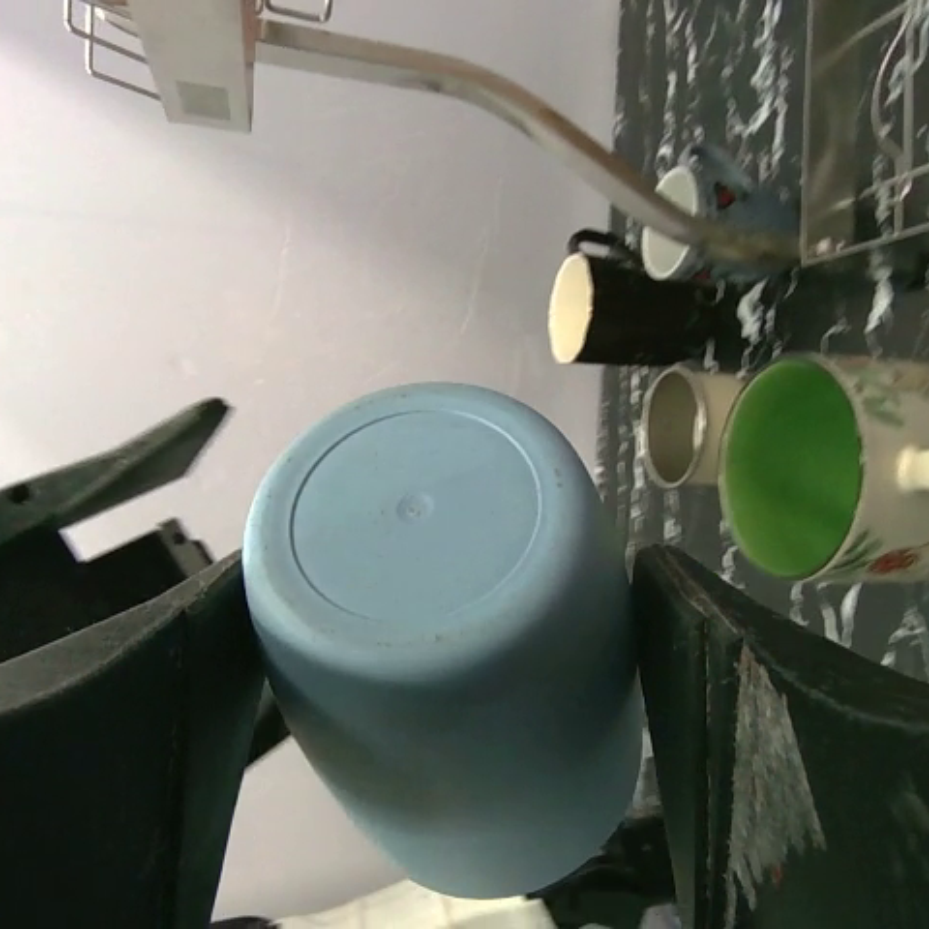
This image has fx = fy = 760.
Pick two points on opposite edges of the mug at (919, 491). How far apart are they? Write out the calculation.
Physical span ~ 9.3 cm
Opposite edges: (916, 579), (924, 364)
Span in the image = sqrt((924 - 916)**2 + (579 - 364)**2) = 215 px
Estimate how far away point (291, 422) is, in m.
0.754
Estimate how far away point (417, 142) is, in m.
0.756
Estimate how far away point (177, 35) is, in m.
0.223
